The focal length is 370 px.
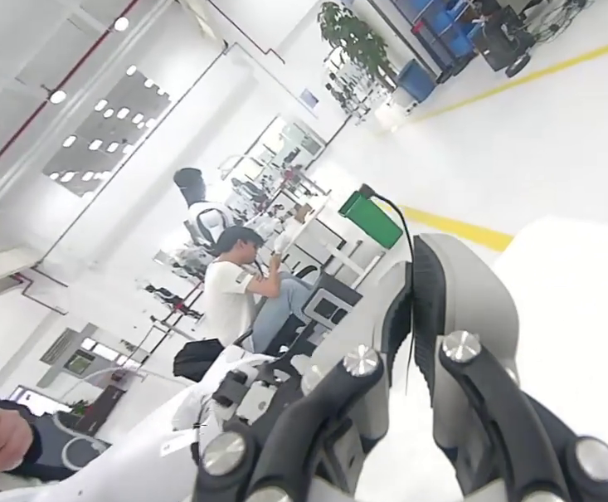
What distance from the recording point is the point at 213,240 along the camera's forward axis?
278.9 cm

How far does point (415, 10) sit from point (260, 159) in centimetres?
305.1

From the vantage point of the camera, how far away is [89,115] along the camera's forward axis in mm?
6297

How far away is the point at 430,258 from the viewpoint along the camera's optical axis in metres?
0.104

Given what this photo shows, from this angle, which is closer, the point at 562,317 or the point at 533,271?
the point at 562,317

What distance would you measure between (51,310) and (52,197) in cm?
159.6

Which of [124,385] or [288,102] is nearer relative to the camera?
[124,385]

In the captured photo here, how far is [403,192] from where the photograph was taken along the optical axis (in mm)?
3414

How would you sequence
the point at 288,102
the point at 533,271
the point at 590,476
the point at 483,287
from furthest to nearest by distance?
1. the point at 288,102
2. the point at 533,271
3. the point at 483,287
4. the point at 590,476

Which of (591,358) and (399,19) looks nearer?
(591,358)

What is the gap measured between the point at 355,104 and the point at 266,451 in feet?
20.514

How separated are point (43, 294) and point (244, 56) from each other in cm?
438.8

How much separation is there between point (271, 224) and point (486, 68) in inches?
114.52

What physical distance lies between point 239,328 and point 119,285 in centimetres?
452.9

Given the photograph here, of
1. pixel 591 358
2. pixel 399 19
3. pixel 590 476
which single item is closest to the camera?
pixel 590 476

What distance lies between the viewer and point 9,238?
6.491 meters

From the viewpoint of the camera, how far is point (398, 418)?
0.537 meters

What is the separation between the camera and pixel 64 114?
625.7 centimetres

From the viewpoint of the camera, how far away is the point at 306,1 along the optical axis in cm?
598.8

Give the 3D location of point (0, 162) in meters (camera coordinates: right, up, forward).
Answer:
(-3.781, 1.159, 6.285)

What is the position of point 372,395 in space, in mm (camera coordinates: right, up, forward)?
(16, -32, 80)

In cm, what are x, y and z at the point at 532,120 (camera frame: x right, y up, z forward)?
(152.2, 88.8, 217.7)

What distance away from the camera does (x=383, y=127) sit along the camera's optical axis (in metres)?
5.595
